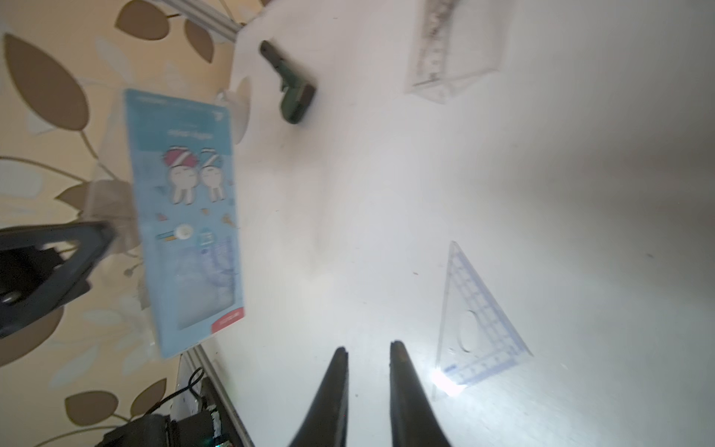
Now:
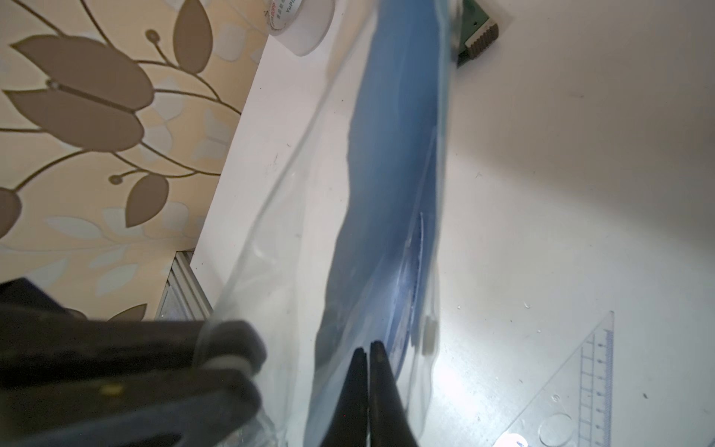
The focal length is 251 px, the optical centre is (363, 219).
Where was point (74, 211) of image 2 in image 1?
[99, 307]
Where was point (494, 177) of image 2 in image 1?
[323, 175]
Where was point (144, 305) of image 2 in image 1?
[164, 380]
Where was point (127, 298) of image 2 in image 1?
[148, 377]
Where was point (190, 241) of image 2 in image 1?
hidden
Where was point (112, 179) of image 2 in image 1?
[124, 276]
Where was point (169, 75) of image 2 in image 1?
hidden
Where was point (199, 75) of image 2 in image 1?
hidden
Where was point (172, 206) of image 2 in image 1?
hidden
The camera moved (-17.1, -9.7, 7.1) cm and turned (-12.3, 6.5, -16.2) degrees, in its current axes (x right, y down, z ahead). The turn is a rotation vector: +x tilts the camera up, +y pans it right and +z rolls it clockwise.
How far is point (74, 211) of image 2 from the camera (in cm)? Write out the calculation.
Same point in image 1: (99, 307)
Lens distortion: small
Corrected for the turn = (99, 307) rotated by (12.3, -6.5, 16.2) degrees = (29, 170)
Parallax in x = 29 - 74 = -45 px
Pixels from centre = 29 - 363 = -334 px
Depth = (focal length * move right - pixels from centre * move ahead) / parallax = (251 * (-17.1) - (-334) * 7.1) / (-45) = (-4292.1 - (-2371.4)) / (-45) = -1920.7 / (-45) = 42.7 cm
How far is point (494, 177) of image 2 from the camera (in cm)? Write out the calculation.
Same point in image 1: (323, 175)
Lens distortion: small
Corrected for the turn = (323, 175) rotated by (12.3, -6.5, 16.2) degrees = (313, 100)
Parallax in x = 313 - 494 = -181 px
Pixels from centre = 313 - 363 = -50 px
Depth = (focal length * move right - pixels from centre * move ahead) / parallax = (251 * (-17.1) - (-50) * 7.1) / (-181) = (-4292.1 - (-355)) / (-181) = -3937.1 / (-181) = 21.8 cm
